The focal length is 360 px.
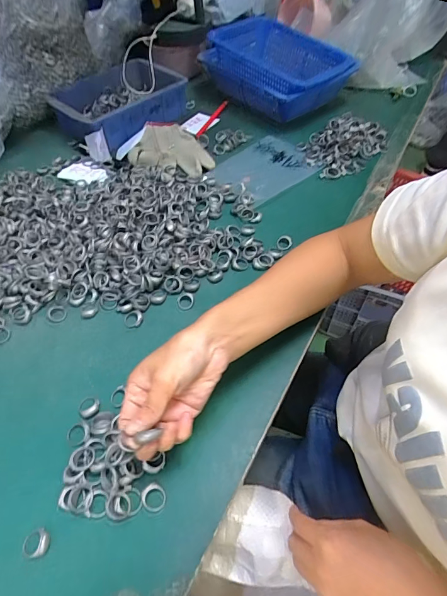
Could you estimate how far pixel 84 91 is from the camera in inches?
31.39

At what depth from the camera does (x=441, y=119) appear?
1.91 metres

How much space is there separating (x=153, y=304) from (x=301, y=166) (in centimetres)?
38.4

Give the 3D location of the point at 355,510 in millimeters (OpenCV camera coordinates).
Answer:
(153, 246, 421)

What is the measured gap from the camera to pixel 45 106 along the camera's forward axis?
769 millimetres

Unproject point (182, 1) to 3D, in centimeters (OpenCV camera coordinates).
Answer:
(-9.2, -66.3, 81.2)

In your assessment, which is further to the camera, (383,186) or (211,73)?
(211,73)

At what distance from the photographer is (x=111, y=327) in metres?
0.45

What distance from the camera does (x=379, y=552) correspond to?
294 mm

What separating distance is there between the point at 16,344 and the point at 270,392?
0.31 metres

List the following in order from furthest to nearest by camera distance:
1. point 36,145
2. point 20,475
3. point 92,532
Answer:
point 36,145 > point 20,475 > point 92,532

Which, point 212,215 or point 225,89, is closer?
point 212,215

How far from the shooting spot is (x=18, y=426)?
38.2 centimetres

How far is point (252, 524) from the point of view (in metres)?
0.39

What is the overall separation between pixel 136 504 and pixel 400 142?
0.74m

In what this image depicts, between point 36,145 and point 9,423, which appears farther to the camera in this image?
point 36,145

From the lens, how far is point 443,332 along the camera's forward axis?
26.0 cm

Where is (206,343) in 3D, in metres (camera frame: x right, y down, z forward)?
(-0.015, 0.041, 0.323)

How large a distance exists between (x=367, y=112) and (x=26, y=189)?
2.190 ft

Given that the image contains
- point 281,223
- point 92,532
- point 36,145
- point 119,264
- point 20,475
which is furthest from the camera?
point 36,145

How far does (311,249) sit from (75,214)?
0.36 m

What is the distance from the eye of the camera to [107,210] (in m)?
0.55

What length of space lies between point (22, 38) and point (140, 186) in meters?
0.46
